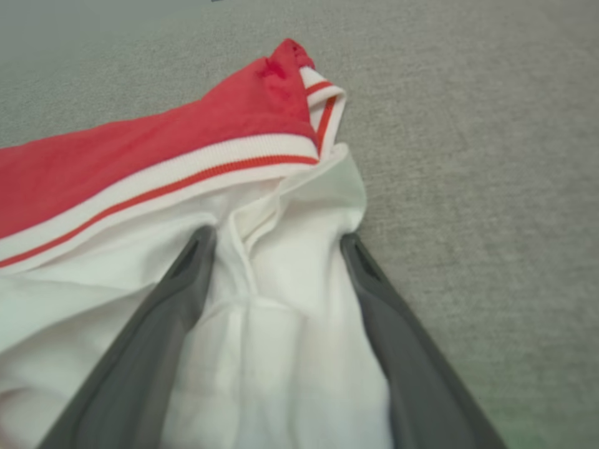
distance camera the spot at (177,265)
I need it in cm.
It's about 8.5 centimetres away.
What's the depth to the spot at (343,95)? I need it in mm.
Around 130 millimetres.
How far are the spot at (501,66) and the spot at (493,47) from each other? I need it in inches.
About 0.6 inches, straight-line.
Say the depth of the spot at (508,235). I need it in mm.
That's 89 millimetres.
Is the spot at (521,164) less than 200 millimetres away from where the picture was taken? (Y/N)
Y
